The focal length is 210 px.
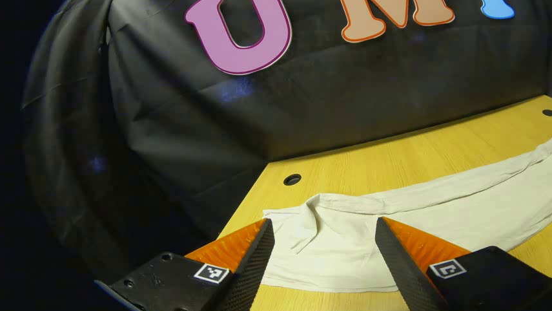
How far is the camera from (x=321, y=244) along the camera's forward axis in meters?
0.323

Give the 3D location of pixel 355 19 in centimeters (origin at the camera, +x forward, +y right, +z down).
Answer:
(34.8, 16.3, -35.0)

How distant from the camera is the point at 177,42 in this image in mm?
492

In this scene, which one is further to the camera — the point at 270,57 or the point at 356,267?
the point at 270,57

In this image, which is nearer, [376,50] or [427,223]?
[427,223]

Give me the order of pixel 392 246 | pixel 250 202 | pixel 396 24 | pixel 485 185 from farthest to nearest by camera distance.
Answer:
1. pixel 250 202
2. pixel 396 24
3. pixel 485 185
4. pixel 392 246

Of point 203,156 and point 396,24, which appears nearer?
point 396,24

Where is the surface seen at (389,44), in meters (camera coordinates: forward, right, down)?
(0.366, 0.257, -0.296)

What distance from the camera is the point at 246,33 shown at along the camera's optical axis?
437 millimetres

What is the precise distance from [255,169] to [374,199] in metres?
0.472

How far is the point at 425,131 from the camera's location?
48.0 centimetres

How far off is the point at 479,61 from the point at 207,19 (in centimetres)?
77.5

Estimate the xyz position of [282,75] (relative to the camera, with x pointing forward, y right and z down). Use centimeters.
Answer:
(49.6, 1.0, -23.0)

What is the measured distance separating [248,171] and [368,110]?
0.469 meters

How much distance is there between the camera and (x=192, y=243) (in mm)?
782

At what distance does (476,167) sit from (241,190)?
0.742m

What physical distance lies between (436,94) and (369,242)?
461 mm

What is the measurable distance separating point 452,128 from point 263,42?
59.2 centimetres

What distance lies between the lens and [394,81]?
1.387 feet

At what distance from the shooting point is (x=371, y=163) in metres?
0.483

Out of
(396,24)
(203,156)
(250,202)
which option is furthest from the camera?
(203,156)

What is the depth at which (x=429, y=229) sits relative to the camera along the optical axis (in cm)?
24.0

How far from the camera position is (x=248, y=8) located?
1.282 feet
